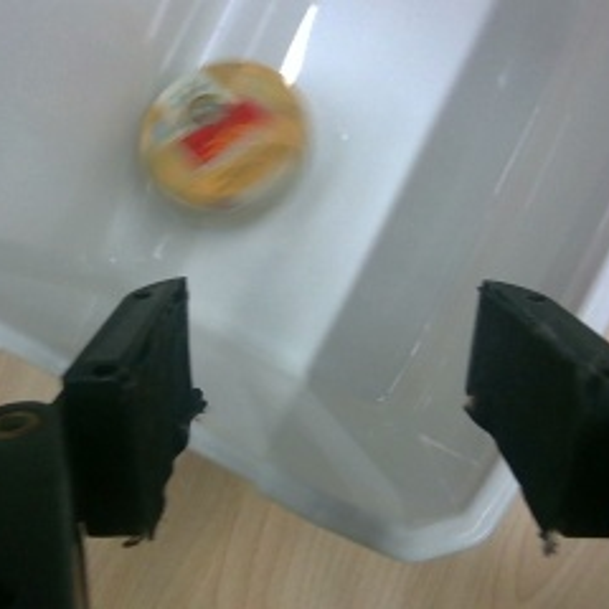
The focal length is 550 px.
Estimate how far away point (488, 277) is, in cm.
24.8
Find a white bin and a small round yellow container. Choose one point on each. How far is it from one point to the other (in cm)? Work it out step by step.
White bin: pixel (511, 115), depth ~ 24.7 cm
Small round yellow container: pixel (224, 133), depth ~ 23.8 cm
Difference across the image ~ 12.9 cm
Depth difference = 24.7 - 23.8 = 0.9 cm
Straight-line distance = sqrt(difference across the image**2 + depth difference**2) = sqrt(12.9**2 + 0.9**2) = 12.9 cm
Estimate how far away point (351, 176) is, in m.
0.254
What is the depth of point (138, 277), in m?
0.263
